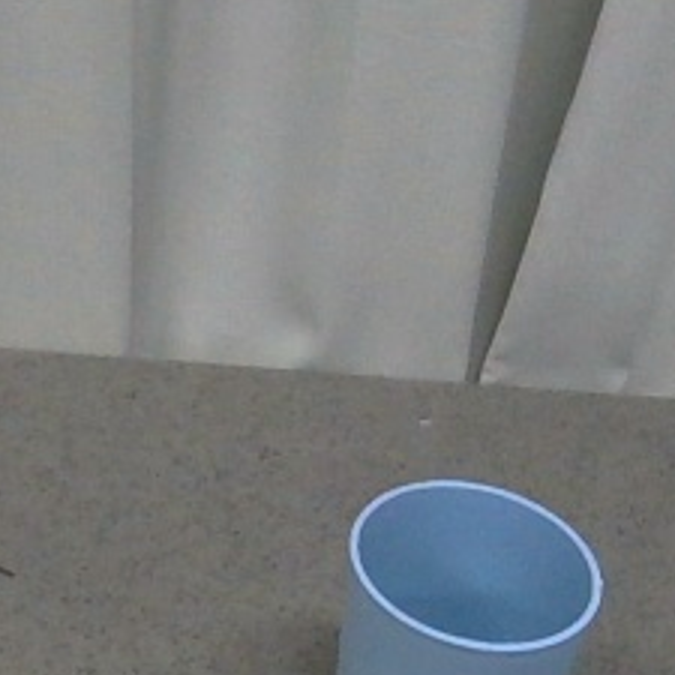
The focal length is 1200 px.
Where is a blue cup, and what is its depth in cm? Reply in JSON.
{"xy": [478, 586], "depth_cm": 41.6}
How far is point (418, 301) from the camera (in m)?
0.625
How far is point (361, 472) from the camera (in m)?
0.585
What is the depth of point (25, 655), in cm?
46.8
